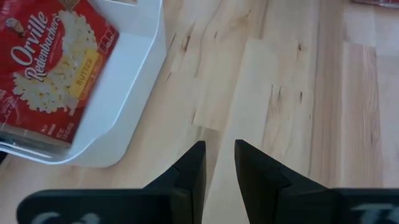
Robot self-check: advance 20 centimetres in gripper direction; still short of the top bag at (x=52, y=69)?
No
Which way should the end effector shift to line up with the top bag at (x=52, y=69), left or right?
Left.
